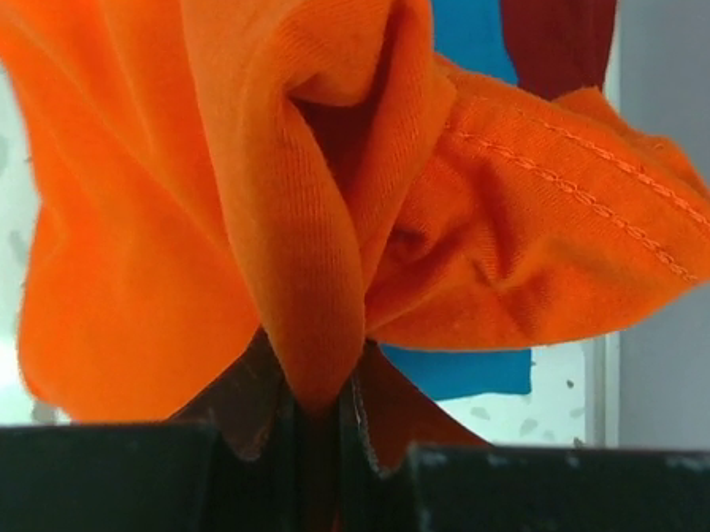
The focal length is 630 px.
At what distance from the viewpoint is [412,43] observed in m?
0.103

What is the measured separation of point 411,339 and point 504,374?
0.490ft

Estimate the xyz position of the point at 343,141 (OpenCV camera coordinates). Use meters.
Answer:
(-0.002, -0.022, 0.108)

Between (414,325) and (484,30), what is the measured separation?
17.3 centimetres

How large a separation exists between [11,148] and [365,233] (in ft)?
0.772

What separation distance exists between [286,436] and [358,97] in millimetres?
57

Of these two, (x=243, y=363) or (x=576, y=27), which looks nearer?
(x=243, y=363)

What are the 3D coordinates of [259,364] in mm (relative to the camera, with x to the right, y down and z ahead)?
(-16, 16, 101)

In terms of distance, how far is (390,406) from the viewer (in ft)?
0.279

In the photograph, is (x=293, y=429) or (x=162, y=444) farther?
(x=293, y=429)

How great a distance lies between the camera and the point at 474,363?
28.5 cm

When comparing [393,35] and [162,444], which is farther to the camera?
[393,35]

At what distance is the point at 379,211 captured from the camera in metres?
0.111

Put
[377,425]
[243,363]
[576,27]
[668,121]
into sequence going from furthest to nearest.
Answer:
1. [668,121]
2. [576,27]
3. [243,363]
4. [377,425]

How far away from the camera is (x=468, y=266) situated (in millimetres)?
139

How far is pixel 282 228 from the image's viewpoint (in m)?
0.092

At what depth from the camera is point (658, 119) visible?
354 millimetres

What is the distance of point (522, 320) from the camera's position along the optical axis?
5.89 inches

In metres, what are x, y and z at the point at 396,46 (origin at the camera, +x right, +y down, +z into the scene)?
(0.007, -0.037, 0.103)

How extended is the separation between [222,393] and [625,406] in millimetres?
397

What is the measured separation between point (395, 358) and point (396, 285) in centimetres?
14.5

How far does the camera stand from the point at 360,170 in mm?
108

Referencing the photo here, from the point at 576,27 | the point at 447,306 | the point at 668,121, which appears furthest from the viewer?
the point at 668,121
